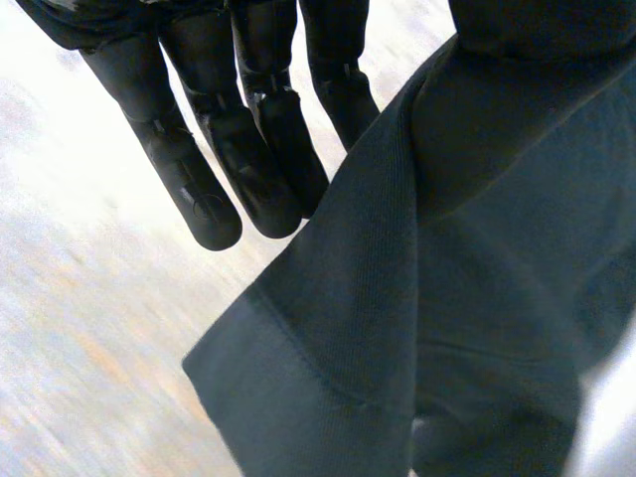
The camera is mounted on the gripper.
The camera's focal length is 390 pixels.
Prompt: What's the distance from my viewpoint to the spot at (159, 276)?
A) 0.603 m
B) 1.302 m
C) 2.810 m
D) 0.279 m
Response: A

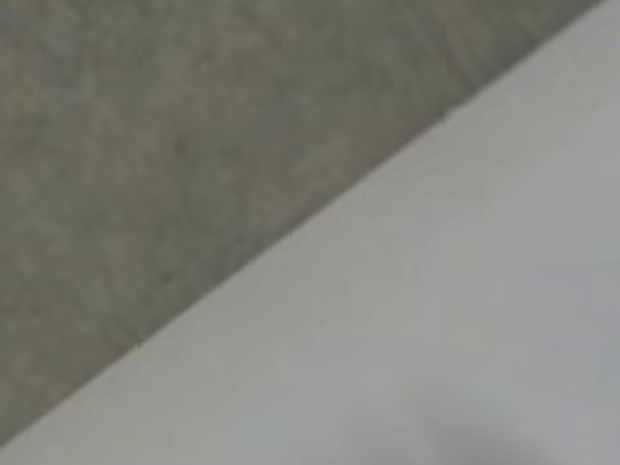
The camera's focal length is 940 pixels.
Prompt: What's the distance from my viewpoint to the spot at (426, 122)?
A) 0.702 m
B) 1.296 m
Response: A

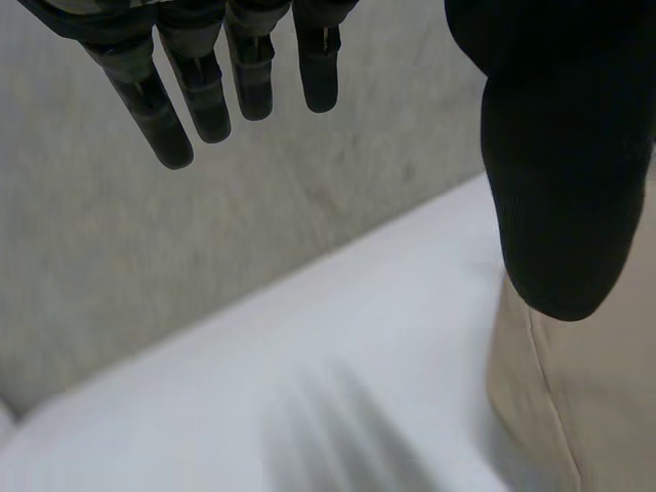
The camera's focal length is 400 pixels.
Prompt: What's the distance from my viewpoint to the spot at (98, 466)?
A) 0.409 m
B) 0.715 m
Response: A

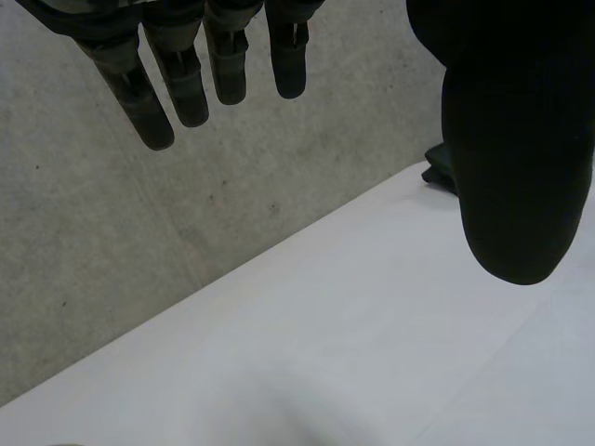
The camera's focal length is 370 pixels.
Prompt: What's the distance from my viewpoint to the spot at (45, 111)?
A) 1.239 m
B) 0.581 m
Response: B

